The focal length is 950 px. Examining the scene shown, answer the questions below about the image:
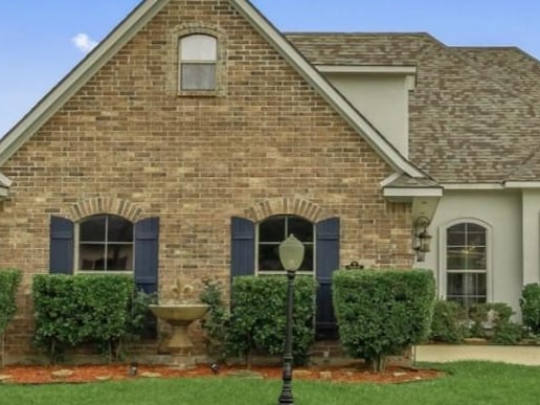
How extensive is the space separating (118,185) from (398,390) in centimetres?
562

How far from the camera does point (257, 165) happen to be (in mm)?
14790

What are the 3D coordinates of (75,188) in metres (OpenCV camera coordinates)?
(-2.97, -0.22, 14.97)

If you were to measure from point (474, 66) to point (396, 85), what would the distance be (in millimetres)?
6385

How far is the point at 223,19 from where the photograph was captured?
14977mm

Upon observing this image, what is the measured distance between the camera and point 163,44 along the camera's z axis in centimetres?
1503

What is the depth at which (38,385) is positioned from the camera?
12.8 m

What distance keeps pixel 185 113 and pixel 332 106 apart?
229 centimetres

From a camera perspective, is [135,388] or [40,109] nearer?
[135,388]

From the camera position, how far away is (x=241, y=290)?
13.9 meters

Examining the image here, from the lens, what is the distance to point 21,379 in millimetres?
13409

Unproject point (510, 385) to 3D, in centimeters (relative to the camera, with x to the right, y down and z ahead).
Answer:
(308, 235, 1219)

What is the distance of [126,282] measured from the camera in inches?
562

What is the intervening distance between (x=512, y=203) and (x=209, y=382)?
9842 millimetres

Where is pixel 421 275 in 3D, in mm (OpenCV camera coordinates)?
(2116, 1026, 13294)

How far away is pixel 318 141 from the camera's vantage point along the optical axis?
579 inches

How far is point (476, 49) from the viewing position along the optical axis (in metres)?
24.4

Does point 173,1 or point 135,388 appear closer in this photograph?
point 135,388

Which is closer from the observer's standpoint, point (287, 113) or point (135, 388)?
point (135, 388)

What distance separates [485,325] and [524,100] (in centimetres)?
611

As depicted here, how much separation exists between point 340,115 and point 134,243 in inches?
146
